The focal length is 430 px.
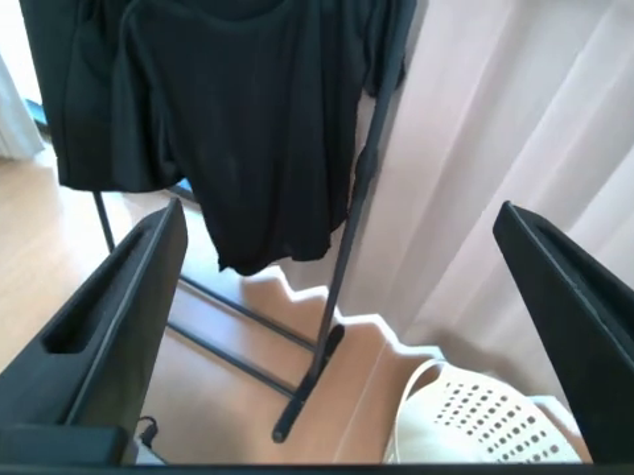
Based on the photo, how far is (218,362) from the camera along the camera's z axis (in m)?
1.223

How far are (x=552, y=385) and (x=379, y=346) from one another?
470mm

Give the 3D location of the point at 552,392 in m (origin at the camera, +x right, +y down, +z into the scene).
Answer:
(0.567, 0.373, 1.019)

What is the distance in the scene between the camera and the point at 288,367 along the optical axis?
1.234 meters

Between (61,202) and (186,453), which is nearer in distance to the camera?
(186,453)

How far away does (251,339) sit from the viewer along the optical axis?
1275mm

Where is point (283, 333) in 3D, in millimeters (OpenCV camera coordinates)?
(-100, 290, 1290)

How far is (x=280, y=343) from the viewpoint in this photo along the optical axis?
1277 millimetres

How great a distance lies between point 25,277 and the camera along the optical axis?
4.328 feet

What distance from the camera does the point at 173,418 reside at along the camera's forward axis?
110.9cm

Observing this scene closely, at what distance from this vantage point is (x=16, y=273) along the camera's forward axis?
1.325 meters

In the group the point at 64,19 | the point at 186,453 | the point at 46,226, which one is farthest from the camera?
the point at 46,226

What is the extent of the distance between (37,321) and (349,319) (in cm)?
93.2

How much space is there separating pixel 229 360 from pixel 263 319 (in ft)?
0.529

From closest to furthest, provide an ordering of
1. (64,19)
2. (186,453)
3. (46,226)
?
(64,19), (186,453), (46,226)

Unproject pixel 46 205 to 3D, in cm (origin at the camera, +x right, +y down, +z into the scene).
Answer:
(-98.5, -11.8, 153.1)

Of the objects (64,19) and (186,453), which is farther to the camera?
(186,453)

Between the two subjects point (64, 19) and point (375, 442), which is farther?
point (375, 442)

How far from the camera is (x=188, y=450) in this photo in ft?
3.497

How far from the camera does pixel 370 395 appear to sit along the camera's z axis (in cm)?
120.8

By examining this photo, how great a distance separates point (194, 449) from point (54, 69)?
2.986 feet

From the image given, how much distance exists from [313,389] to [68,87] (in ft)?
3.091

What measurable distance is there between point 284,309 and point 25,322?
76.0cm
